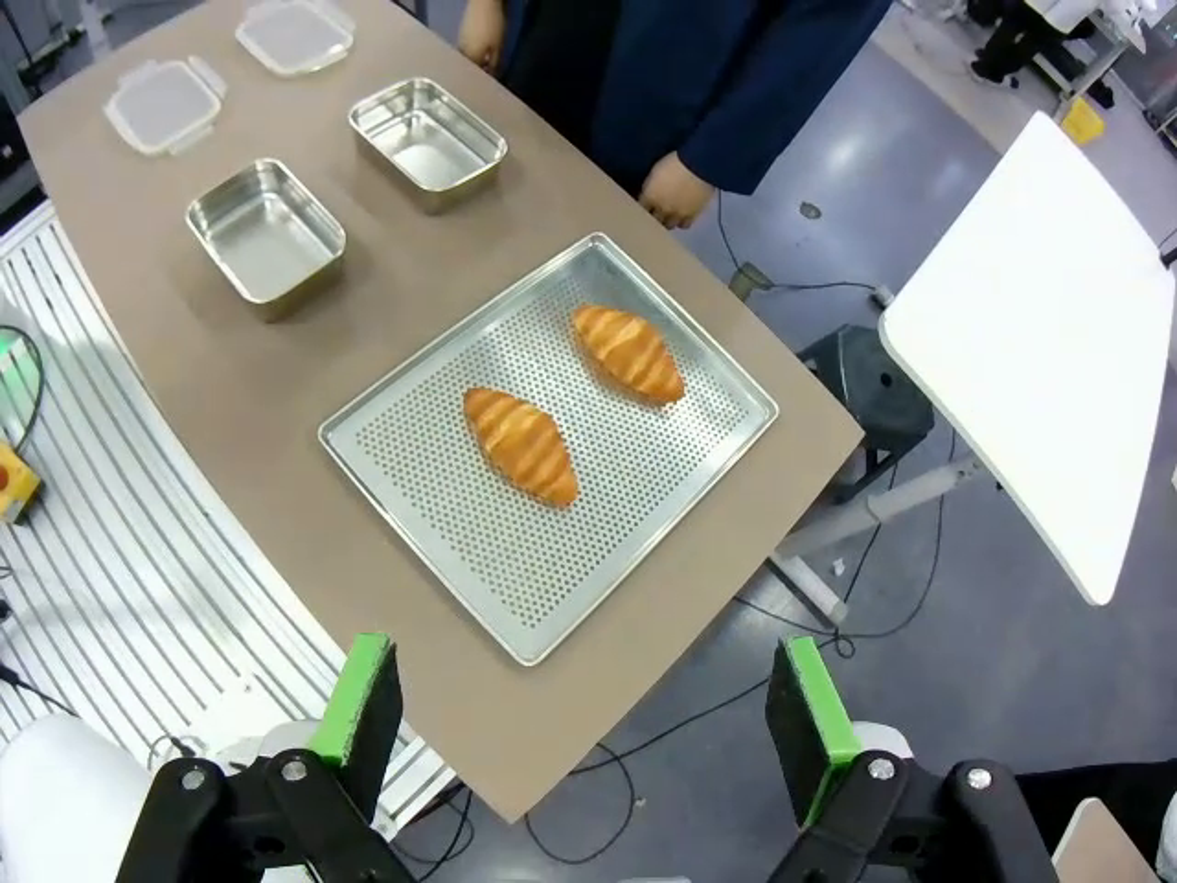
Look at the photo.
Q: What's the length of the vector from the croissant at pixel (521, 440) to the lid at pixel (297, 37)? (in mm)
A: 726 millimeters.
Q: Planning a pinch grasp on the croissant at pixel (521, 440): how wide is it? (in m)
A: 0.068 meters.
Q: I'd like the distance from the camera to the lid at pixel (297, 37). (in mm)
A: 782 millimeters.
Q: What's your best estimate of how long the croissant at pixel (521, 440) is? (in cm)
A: 14.5 centimeters.
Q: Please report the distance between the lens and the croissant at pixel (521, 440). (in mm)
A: 618 millimeters.
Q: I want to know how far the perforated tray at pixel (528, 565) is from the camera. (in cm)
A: 62.6 centimeters.
